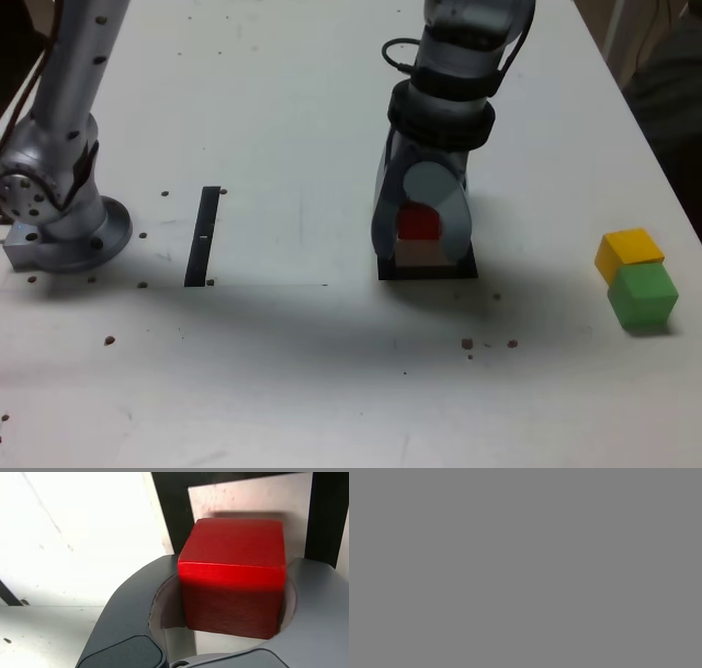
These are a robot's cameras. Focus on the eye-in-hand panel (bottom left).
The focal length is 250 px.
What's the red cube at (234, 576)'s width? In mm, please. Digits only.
40

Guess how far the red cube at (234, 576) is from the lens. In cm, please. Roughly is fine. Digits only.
9

